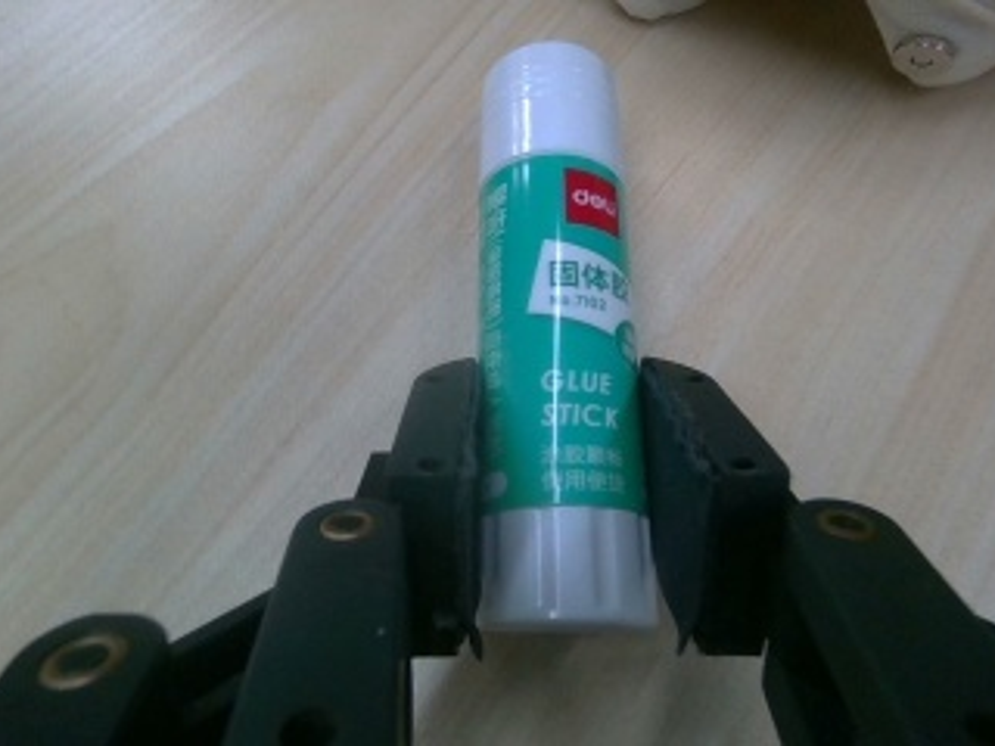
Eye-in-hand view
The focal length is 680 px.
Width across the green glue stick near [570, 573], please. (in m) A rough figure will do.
0.02 metres
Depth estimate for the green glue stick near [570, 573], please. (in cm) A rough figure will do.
8 centimetres
